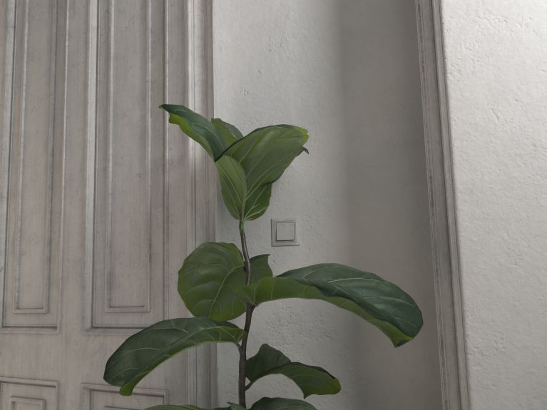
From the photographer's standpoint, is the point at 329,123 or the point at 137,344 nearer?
the point at 137,344

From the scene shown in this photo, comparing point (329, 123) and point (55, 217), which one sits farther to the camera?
point (55, 217)

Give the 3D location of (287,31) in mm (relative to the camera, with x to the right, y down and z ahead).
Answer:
(42, -520, 1894)

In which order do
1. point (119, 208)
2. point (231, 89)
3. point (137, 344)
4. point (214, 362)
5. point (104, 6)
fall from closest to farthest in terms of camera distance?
point (137, 344) → point (214, 362) → point (231, 89) → point (119, 208) → point (104, 6)

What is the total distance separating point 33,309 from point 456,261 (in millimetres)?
1549

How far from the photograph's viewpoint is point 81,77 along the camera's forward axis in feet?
7.27

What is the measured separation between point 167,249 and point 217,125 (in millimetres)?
429

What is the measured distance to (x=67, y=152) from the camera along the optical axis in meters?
2.21

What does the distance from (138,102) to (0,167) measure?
0.73 meters

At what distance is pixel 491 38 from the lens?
56.0 inches

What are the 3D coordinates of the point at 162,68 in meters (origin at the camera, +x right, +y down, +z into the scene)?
(-0.36, -0.44, 2.02)

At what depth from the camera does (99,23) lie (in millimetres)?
2223

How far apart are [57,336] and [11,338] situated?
0.84 feet

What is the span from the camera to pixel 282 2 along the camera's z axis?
1.91 m

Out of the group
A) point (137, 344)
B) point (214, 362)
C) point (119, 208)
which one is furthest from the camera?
point (119, 208)

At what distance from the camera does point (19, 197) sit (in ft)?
7.73

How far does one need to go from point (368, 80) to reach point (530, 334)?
0.85 metres

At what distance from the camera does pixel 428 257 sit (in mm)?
1732

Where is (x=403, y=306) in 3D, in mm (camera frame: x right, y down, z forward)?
(269, 210, 1324)

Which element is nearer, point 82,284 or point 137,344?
point 137,344

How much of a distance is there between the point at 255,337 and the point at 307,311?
0.16 meters

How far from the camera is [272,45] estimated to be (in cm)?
190

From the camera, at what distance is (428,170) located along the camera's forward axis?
59.4 inches
